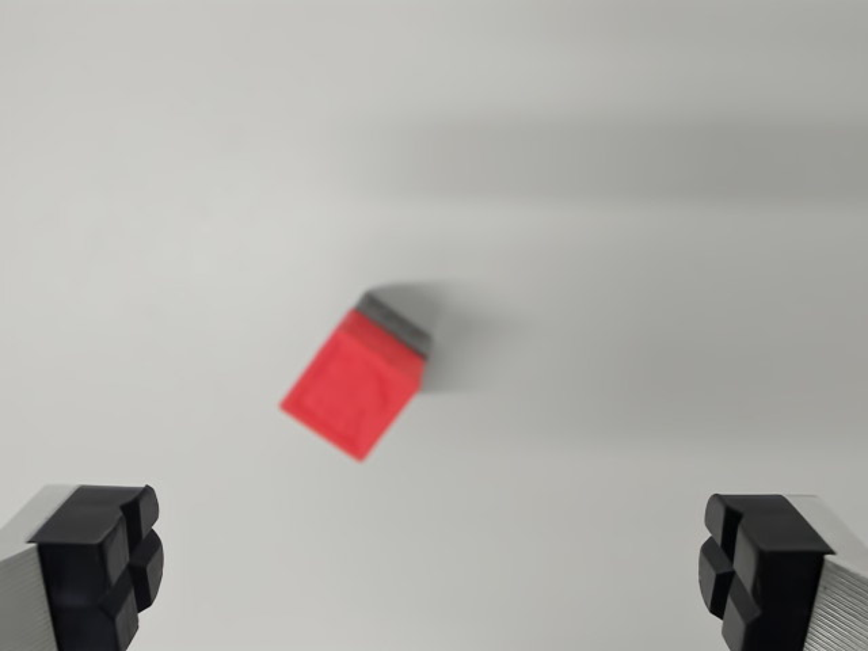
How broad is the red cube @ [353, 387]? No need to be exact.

52 millimeters

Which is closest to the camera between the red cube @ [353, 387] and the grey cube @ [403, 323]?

the red cube

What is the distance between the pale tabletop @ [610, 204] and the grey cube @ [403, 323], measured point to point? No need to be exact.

154 millimeters

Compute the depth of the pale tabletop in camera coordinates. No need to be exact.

442 millimeters

